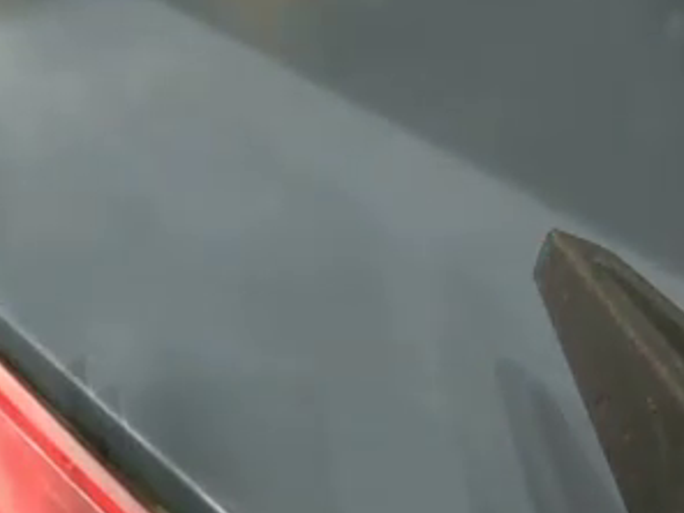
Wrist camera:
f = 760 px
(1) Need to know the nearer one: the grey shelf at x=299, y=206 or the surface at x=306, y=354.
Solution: The surface at x=306, y=354.
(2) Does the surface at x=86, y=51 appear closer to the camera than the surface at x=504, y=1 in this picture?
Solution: Yes.
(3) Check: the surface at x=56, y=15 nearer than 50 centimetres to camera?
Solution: Yes.
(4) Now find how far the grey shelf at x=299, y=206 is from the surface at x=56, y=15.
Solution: 12.3 centimetres.
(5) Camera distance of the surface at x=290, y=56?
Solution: 25.0 centimetres.
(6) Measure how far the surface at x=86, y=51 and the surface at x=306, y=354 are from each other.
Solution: 13.5 centimetres.
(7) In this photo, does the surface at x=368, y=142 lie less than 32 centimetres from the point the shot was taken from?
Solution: Yes.
